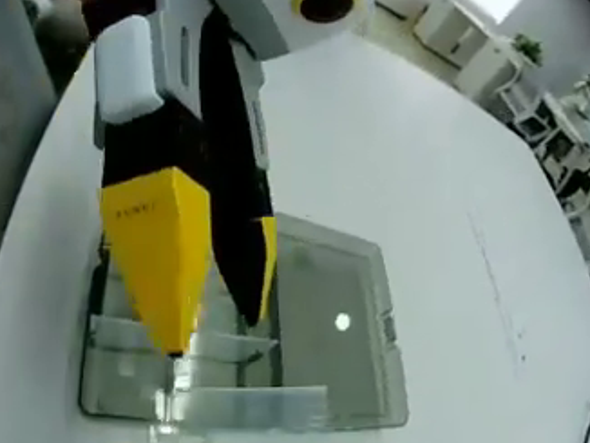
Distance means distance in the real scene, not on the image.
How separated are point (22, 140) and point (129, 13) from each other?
10.37 inches

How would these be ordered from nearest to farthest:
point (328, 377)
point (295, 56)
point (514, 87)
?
point (328, 377), point (295, 56), point (514, 87)

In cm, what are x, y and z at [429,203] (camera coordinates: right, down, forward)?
(18.8, -3.0, 51.5)

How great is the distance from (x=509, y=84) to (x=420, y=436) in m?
3.78

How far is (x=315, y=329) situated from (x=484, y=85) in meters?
3.80

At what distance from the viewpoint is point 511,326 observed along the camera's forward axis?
18.29 inches

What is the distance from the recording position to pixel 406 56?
3.48m

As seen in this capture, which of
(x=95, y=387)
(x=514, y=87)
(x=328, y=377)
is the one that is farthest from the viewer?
(x=514, y=87)

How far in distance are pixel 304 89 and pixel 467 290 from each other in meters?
0.35

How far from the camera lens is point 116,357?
0.718 feet

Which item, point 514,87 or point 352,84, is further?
point 514,87

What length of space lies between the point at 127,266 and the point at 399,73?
0.83 m

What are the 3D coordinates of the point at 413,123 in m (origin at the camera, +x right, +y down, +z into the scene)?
(0.212, -0.178, 0.650)

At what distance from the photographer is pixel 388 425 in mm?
250

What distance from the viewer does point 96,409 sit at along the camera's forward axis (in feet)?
0.63

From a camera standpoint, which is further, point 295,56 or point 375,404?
point 295,56

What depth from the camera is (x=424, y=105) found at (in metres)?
0.74

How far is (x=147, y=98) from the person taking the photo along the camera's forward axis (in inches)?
3.57

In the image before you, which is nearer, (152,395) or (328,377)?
(152,395)

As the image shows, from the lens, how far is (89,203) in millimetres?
275

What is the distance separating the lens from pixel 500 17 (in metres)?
4.09

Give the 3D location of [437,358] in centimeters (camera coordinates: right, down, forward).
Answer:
(15.0, 13.5, 35.8)

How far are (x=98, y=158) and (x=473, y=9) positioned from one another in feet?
17.58
